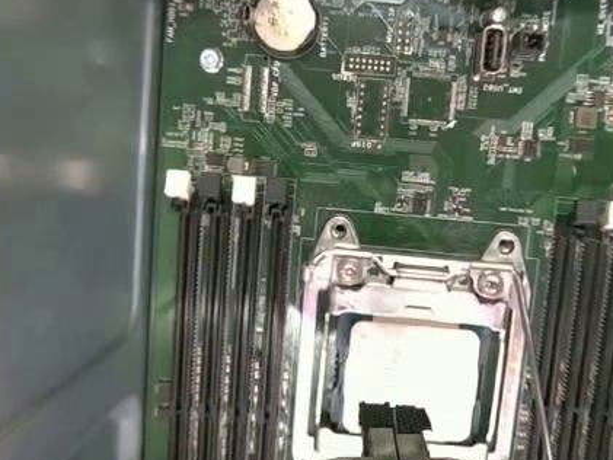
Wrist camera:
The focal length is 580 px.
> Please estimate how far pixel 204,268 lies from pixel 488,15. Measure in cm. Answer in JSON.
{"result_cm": 12.4}
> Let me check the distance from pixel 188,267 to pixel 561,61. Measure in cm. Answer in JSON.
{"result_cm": 14.2}
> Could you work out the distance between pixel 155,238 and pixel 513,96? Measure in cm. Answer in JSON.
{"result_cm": 12.9}
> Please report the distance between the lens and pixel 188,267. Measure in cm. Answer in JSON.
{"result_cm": 20.1}
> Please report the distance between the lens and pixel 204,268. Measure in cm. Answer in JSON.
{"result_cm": 20.0}
